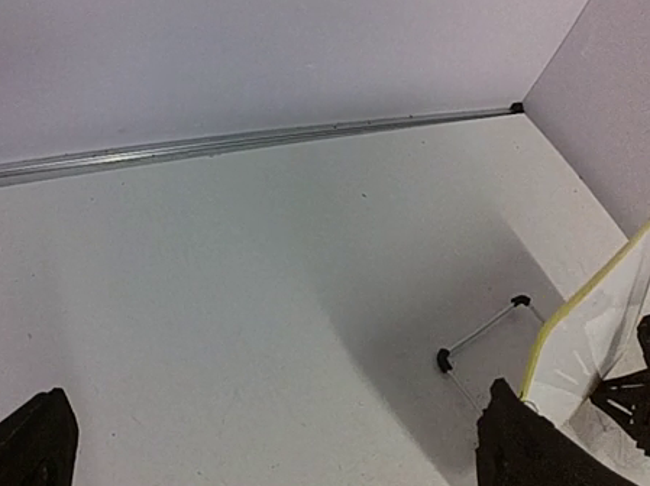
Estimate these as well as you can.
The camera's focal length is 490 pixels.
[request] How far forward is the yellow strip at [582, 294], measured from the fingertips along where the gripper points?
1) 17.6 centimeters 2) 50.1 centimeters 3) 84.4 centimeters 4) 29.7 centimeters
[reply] 1
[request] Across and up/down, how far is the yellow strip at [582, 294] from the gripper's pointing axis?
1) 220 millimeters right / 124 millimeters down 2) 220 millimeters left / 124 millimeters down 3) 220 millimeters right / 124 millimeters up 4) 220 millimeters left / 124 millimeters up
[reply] 1
